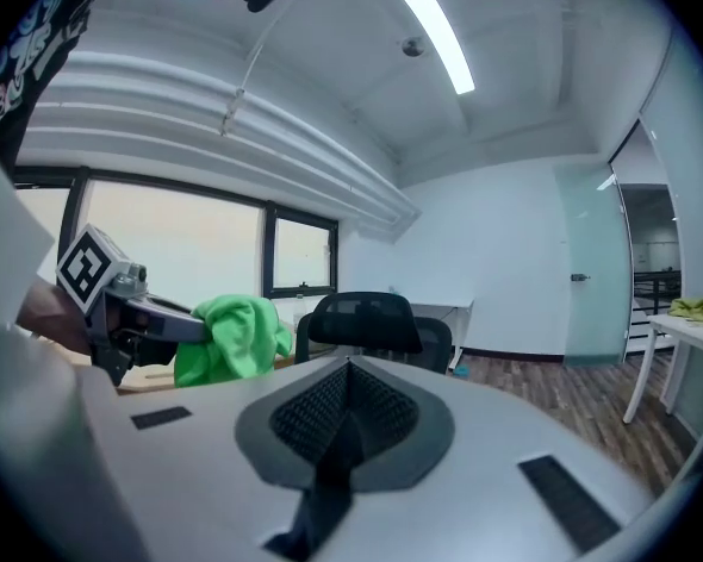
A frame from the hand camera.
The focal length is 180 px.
Report the depth value at the chair backrest at pixel 369,319. Answer in a sentence.
=> The depth is 0.54 m.
Next, the distance between the cloth at pixel 225,339 and the chair backrest at pixel 369,319. Tell me briefly.
=> Around 0.42 m.
For this image, determine the depth of point 411,243. Tell me briefly.
=> Around 2.58 m.
